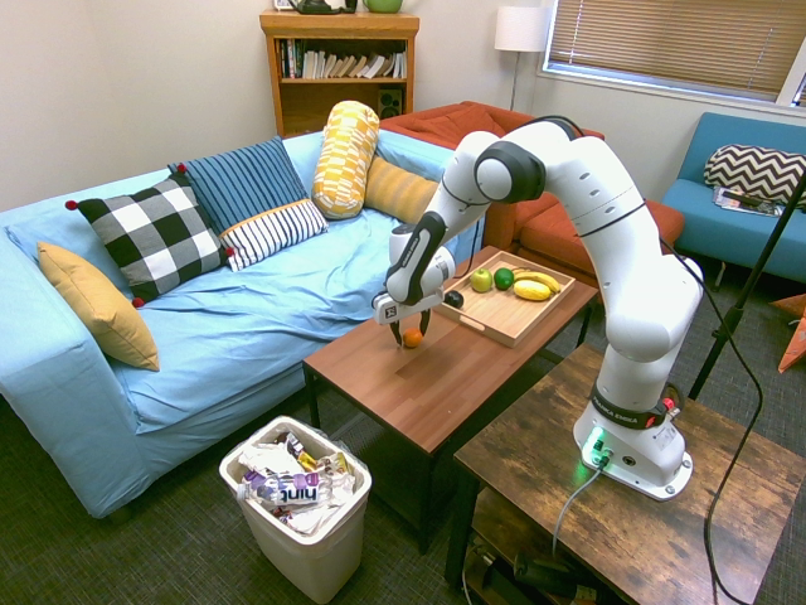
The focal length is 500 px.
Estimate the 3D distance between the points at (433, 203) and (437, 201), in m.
0.011
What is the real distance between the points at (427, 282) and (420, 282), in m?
0.031
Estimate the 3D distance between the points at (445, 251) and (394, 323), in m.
0.264
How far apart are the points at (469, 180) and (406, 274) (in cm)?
25.4
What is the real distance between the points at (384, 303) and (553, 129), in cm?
59.6
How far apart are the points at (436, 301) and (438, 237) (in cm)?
36.6
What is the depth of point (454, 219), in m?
0.988
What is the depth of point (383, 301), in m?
1.261
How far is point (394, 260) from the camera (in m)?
1.206
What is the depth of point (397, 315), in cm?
130.3
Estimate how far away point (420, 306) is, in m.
1.325
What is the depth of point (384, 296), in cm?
127.1
